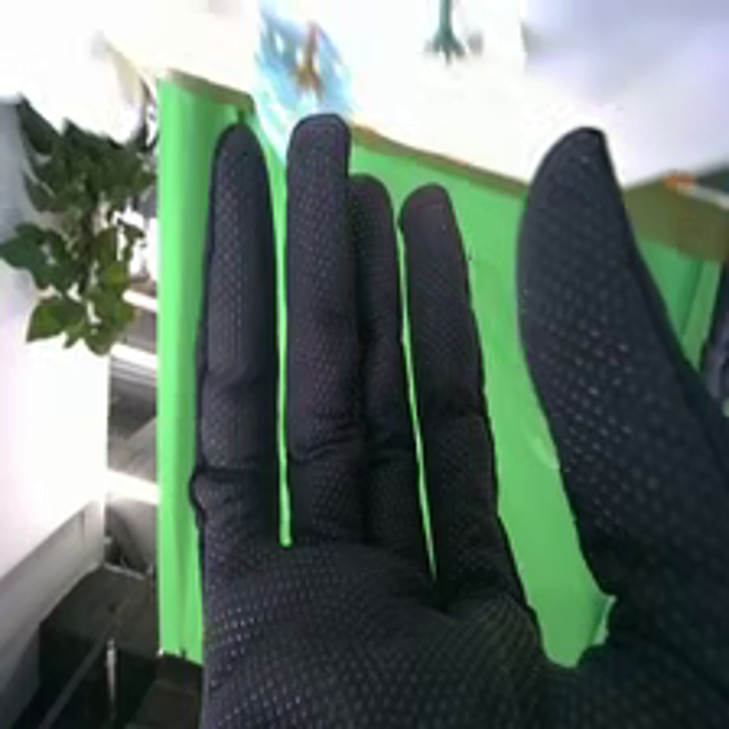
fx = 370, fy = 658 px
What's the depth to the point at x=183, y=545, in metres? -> around 1.22 metres
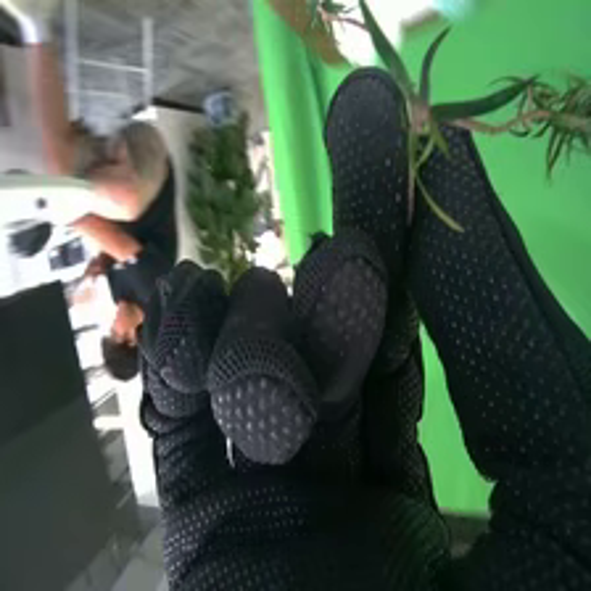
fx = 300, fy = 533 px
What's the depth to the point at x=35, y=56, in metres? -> around 1.33 metres
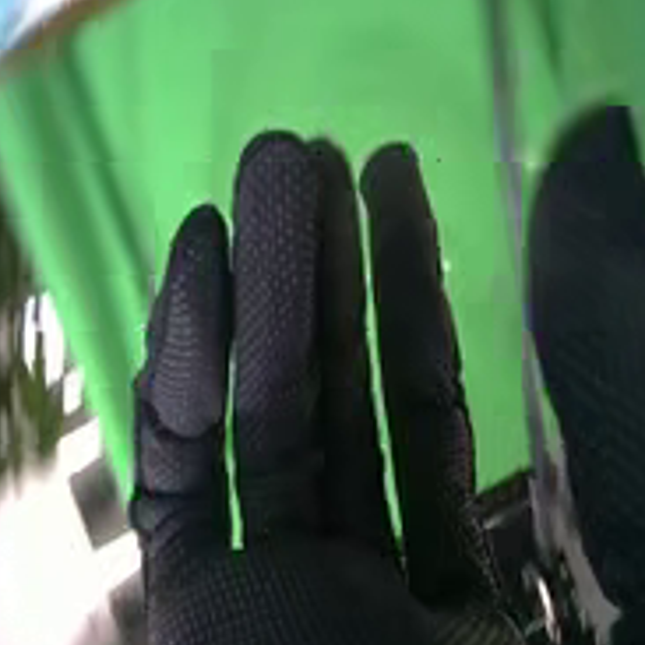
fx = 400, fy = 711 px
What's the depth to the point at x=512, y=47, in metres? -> around 1.15 metres
